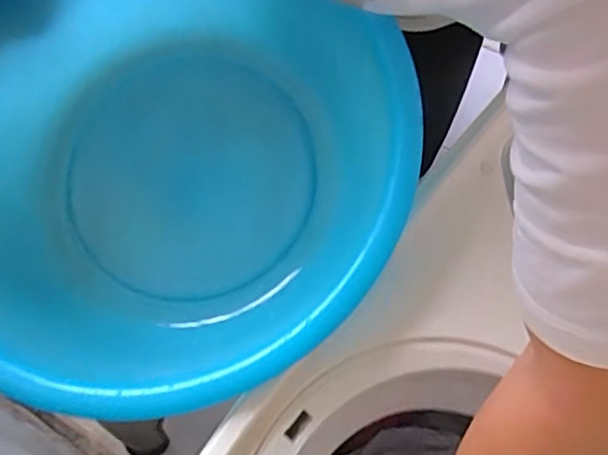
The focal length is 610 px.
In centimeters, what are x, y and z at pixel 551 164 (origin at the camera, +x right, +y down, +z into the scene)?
(9.5, -2.4, 22.7)

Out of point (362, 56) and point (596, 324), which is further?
point (362, 56)

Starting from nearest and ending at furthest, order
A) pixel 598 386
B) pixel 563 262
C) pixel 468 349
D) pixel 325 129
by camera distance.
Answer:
pixel 563 262 → pixel 598 386 → pixel 468 349 → pixel 325 129

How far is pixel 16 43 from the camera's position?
20.11 inches

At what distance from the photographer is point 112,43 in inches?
22.01

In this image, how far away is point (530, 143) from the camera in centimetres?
23.3

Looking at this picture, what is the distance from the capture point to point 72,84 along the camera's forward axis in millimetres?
553

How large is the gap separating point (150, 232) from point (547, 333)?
38.0cm

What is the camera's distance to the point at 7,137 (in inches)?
20.45

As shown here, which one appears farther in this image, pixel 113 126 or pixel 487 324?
pixel 113 126

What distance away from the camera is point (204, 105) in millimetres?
585

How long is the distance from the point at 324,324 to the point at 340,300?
0.061ft

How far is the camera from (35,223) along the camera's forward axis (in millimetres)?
530

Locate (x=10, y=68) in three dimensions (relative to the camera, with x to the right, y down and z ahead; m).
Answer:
(-0.247, -0.135, 0.513)

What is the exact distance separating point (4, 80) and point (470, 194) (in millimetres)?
393

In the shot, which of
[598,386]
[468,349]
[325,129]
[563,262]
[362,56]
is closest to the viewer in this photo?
[563,262]

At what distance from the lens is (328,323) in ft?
1.326

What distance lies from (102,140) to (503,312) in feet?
1.269

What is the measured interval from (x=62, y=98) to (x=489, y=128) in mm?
374

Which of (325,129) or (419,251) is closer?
(419,251)

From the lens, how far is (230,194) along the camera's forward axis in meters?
0.570

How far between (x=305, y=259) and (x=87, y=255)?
192 mm

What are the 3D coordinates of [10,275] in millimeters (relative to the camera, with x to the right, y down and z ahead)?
(-227, 35, 489)
